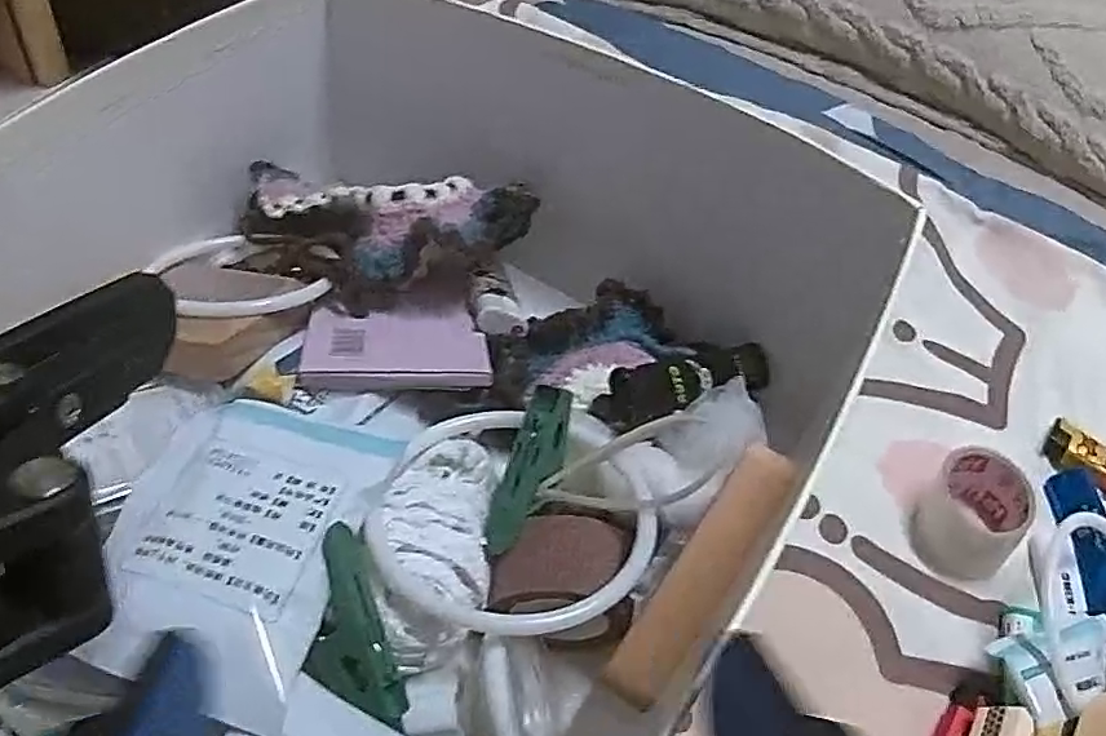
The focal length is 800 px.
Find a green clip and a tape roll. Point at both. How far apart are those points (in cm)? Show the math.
Green clip: pixel (542, 439), depth ≈ 23.6 cm
Tape roll: pixel (972, 522), depth ≈ 24.6 cm
Offset across the image ≈ 16.5 cm
Depth offset = 24.6 − 23.6 = 1.0 cm
Total distance = √(offset across the image² + depth offset²) = √(16.5² + 1.0²) = 16.5 cm
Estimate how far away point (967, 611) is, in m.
0.248
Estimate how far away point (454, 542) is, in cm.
22.4
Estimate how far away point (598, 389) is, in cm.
27.2
